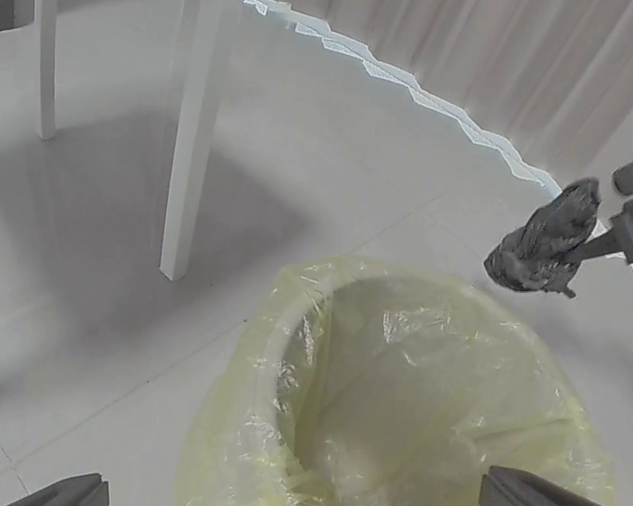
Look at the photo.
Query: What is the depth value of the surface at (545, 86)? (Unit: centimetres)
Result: 119.7cm
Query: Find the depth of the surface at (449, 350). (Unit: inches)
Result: 12.2in
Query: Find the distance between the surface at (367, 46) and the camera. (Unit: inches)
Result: 59.3in
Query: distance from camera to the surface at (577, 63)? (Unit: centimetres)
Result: 109.4cm
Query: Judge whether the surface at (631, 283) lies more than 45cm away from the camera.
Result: Yes
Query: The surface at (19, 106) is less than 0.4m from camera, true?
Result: No
